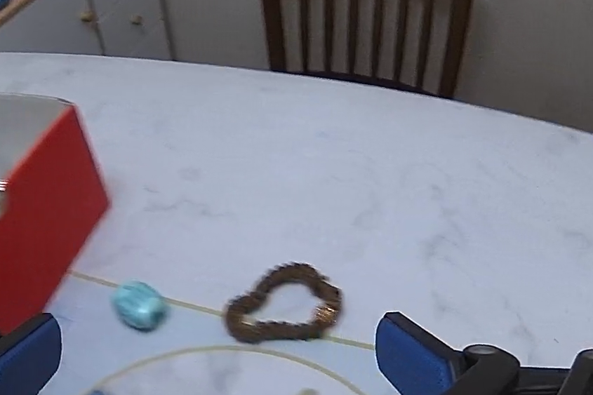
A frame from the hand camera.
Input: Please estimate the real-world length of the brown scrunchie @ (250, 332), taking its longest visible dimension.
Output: About 7.9 centimetres
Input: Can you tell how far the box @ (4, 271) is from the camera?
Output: About 32.9 centimetres
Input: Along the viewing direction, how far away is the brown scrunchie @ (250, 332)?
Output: About 34.2 centimetres
